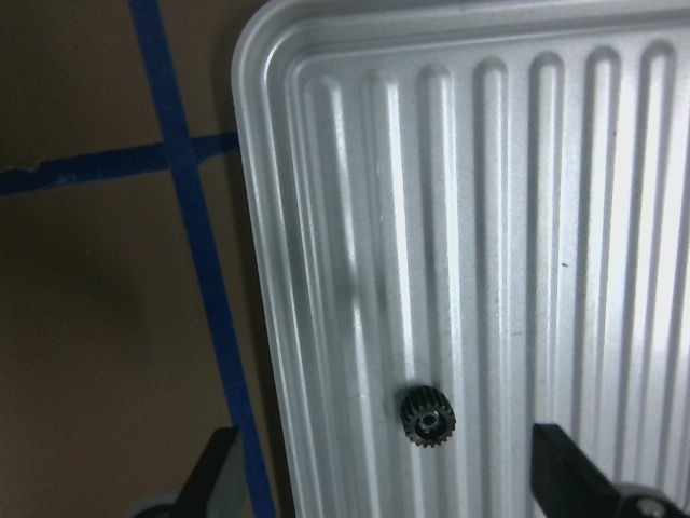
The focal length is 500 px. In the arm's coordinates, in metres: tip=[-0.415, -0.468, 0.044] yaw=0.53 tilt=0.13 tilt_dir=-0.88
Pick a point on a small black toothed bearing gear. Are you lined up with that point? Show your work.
Small black toothed bearing gear: at (427, 416)
Spot straight below the gripper: (374, 375)
Gap right in the image ≈ 0.022 m
Gap up in the image ≈ -0.016 m
Image right, in the arm's axes = (cos(yaw), sin(yaw)) = (cos(0.53), sin(0.53)) = (0.863, 0.506)
Image up, in the arm's axes = (-sin(yaw), cos(yaw)) = (-0.506, 0.863)
Move = gap right × image right + gap up × image up = 0.022 × (0.863, 0.506) + (-0.016) × (-0.506, 0.863) = (0.027, -0.003) m
Goal = tip + move = (-0.415, -0.468) + (0.027, -0.003) = (-0.388, -0.471) m
Distance to move = √(0.027² + (-0.003)²) = 0.027 m
Lined up (within 0.02 m)? 0.027 ≥ 0.02, so no
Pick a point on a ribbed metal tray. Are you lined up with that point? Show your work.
Ribbed metal tray: at (468, 175)
Spot straight below the gripper: (374, 375)
Gap right in the image ≈ 0.035 m
Gap up in the image ≈ 0.081 m
Image right, in the arm's axes = (cos(yaw), sin(yaw)) = (cos(0.53), sin(0.53)) = (0.863, 0.506)
Image up, in the arm's axes = (-sin(yaw), cos(yaw)) = (-0.506, 0.863)
Move = gap right × image right + gap up × image up = 0.035 × (0.863, 0.506) + 0.081 × (-0.506, 0.863) = (-0.011, 0.088) m
Goal = tip + move = (-0.415, -0.468) + (-0.011, 0.088) = (-0.426, -0.380) m
Distance to move = √((-0.011)² + 0.088²) = 0.089 m
Lined up (within 0.02 m)? 0.089 ≥ 0.02, so no
